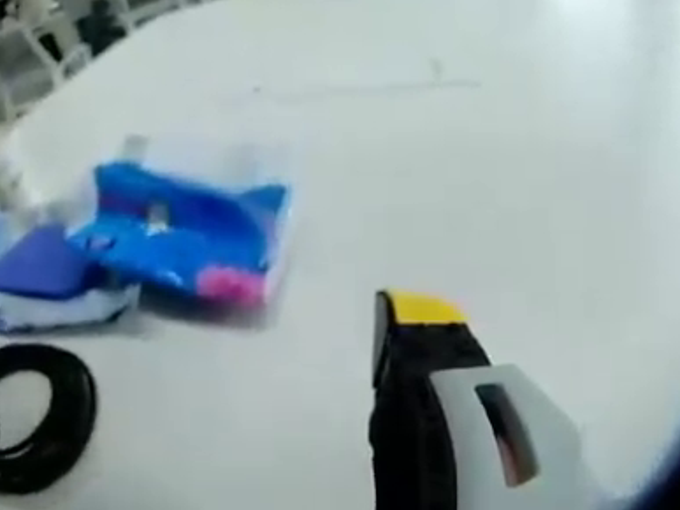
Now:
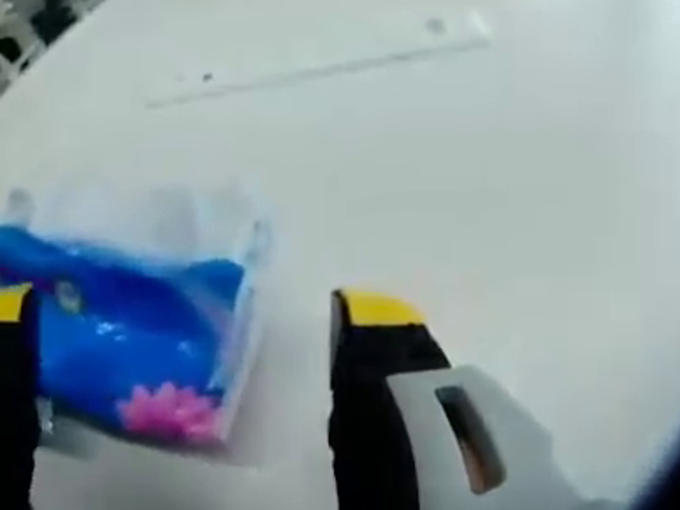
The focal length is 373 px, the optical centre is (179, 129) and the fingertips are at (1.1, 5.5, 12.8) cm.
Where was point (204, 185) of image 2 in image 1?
[259, 144]
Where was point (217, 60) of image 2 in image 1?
[265, 76]
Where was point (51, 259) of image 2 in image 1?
[151, 186]
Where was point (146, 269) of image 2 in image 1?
[215, 192]
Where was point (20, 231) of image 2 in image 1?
[131, 166]
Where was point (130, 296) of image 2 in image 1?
[203, 210]
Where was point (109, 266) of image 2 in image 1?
[189, 190]
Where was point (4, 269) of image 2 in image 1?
[108, 195]
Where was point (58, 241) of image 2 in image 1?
[158, 174]
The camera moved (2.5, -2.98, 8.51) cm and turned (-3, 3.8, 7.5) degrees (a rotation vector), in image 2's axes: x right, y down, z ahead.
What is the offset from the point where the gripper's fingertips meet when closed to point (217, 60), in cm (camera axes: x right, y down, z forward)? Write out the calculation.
In image 1: (265, 76)
Lens distortion: too large to triangulate
Depth by eye ≈ 35.2 cm
Right of the camera = (x − centre x) × depth / focal length = (217 − 179) × 35.2 / 373 = 3.6 cm
Down from the camera = (y − centre y) × depth / focal length = (60 − 129) × 35.2 / 373 = -6.5 cm
From the fingertips = (right, down, depth) − fingertips = (3.6, -6.5, 35.2) − (1.1, 5.5, 12.8) = (2.5, -12.0, 22.4) cm
Would closing now pinch that exact spot? no
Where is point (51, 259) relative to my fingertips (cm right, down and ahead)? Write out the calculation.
In image 1: (151, 186)
Lens distortion: too large to triangulate
Depth by eye ≈ 14.8 cm
Right of the camera ≈ -5.5 cm
Down from the camera ≈ 5.6 cm
From the fingertips = (right, down, depth) − fingertips = (-5.5, 5.6, 14.8) − (1.1, 5.5, 12.8) = (-6.6, 0.1, 2.0) cm
Would closing now pinch that exact spot? no
